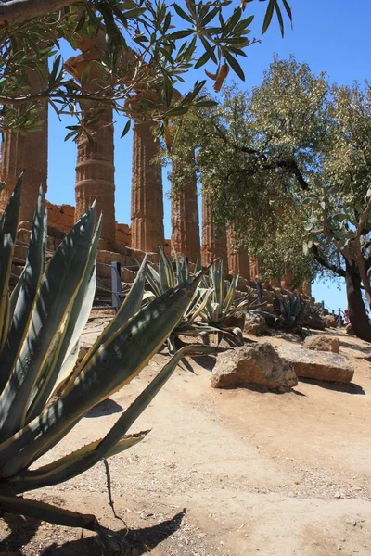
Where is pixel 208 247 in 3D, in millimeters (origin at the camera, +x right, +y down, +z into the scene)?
(916, -1215, 19781)

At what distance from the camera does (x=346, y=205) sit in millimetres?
10031

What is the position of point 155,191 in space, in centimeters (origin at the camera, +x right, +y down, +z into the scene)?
(-100, -289, 1633)

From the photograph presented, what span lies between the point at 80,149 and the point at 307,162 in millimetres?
6919

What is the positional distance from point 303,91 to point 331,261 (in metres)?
4.53

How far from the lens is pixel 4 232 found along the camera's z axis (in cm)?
166

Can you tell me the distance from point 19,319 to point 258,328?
780 centimetres

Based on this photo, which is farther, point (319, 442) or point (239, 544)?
point (319, 442)

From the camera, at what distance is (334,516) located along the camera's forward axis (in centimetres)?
204

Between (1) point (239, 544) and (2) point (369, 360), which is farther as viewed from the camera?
(2) point (369, 360)

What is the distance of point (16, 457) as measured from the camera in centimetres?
144

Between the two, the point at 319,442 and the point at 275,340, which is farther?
the point at 275,340

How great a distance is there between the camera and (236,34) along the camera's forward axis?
98.8 inches

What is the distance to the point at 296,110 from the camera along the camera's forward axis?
1154 cm

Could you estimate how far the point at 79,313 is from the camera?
6.03ft

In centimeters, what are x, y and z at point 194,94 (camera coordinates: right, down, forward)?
(5, -108, 289)

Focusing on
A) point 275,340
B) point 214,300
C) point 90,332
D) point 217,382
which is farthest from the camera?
point 275,340

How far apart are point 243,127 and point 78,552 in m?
11.7

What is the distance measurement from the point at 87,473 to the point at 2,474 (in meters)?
1.17

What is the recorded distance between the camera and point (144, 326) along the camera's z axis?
59.1 inches

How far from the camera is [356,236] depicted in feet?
29.3

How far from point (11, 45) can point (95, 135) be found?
11728 mm

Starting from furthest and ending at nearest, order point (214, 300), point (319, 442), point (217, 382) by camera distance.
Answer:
point (214, 300)
point (217, 382)
point (319, 442)
